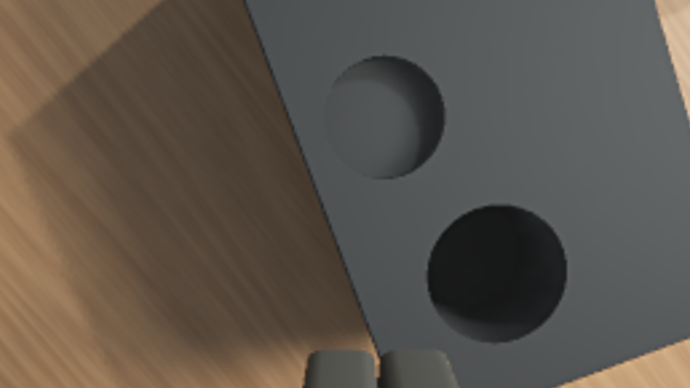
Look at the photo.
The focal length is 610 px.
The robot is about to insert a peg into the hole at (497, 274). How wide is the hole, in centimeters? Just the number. 2.5
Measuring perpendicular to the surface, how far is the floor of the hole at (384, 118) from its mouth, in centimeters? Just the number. 0.4
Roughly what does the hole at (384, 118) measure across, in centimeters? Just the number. 2.1
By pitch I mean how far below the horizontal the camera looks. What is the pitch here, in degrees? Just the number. 85
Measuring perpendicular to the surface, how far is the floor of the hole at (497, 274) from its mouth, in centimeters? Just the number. 2.6
